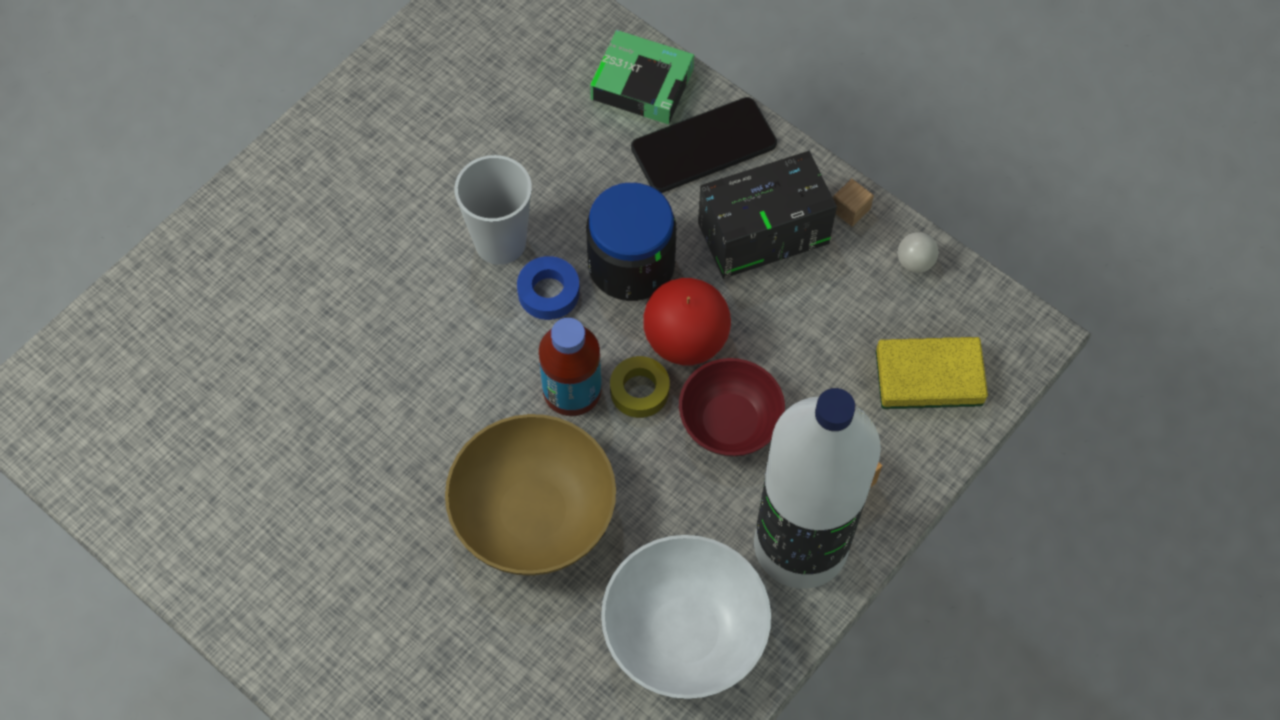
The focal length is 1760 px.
how about the sponge at (931, 373), is it farther than 0.7 metres from the camera

Yes

Distance between point (514, 540) and the block at (852, 202) please

Approx. 0.48 metres

how far is the sponge at (931, 373) from the bowl at (530, 494) in real life

Approx. 0.40 metres

